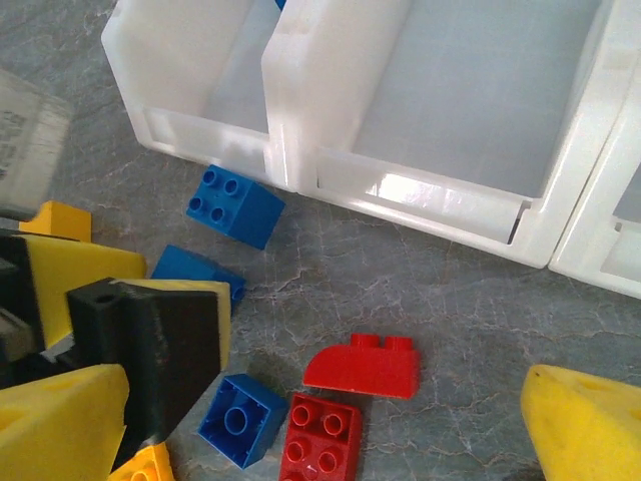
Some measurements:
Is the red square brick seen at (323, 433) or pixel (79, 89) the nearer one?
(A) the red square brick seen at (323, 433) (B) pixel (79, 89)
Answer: A
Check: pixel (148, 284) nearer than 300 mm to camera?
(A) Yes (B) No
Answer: A
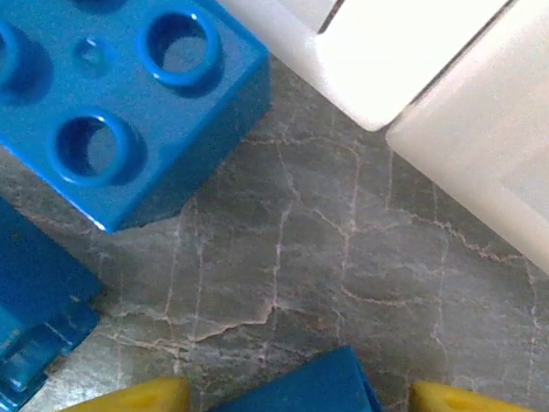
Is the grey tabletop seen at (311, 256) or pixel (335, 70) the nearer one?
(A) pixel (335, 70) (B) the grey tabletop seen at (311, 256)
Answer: A
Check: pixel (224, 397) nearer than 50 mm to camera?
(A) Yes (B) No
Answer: B
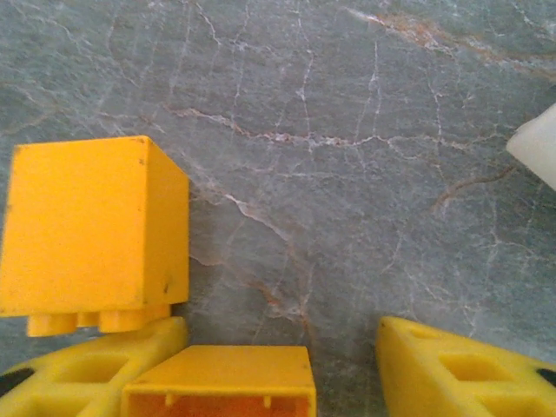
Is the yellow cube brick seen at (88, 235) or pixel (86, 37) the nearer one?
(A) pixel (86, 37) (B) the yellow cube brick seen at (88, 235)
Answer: B
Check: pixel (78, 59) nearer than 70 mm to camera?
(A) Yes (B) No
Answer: B
